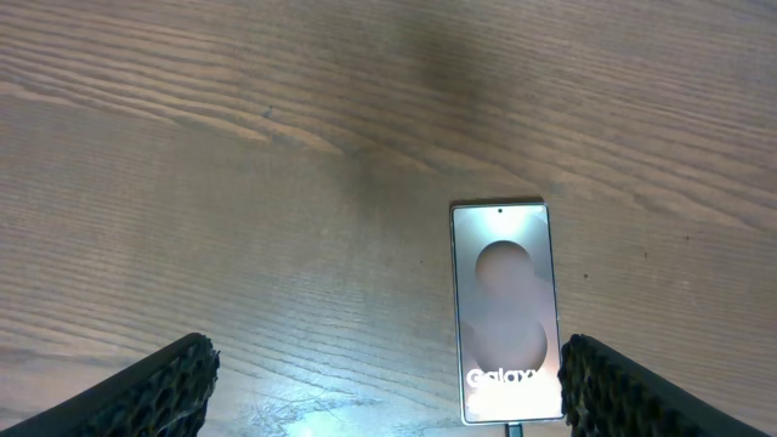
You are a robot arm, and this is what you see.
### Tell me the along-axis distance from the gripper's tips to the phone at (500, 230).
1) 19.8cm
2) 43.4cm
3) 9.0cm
1

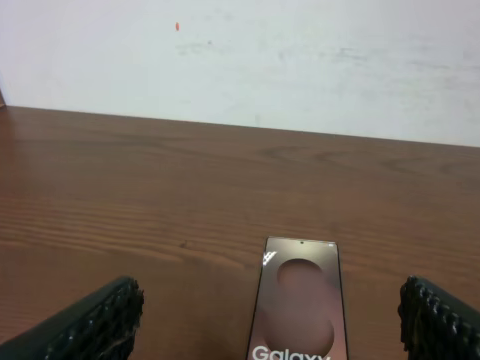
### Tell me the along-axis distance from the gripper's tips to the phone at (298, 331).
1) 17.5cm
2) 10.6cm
2

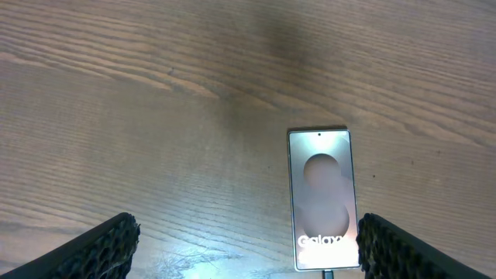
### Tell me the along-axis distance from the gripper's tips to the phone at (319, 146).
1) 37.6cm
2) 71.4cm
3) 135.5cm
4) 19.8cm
4

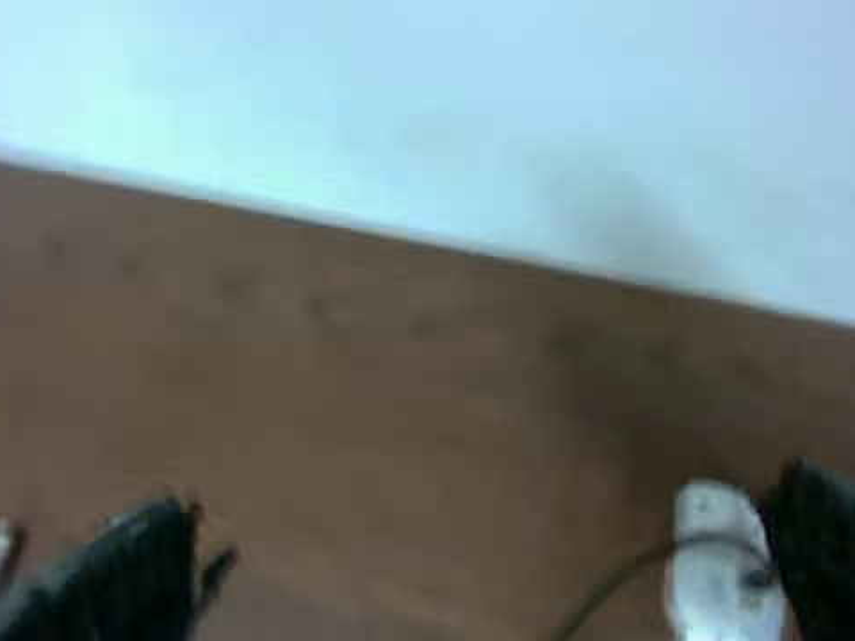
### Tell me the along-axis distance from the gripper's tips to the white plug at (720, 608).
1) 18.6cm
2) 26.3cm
1

